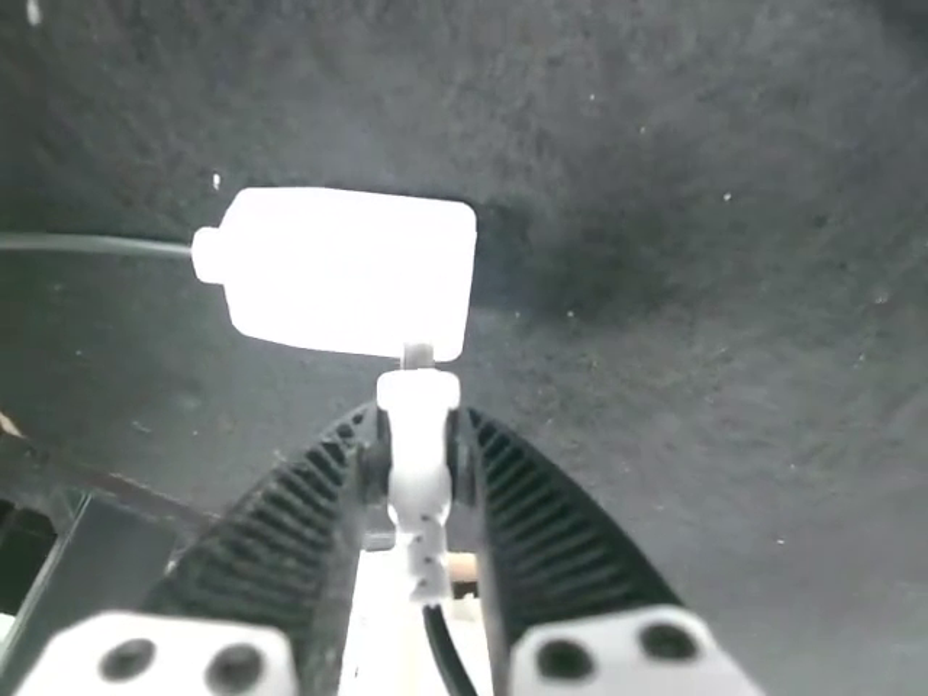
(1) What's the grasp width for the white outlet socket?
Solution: 34 millimeters
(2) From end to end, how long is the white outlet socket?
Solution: 59 millimeters
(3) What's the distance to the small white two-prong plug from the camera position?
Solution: 125 millimeters
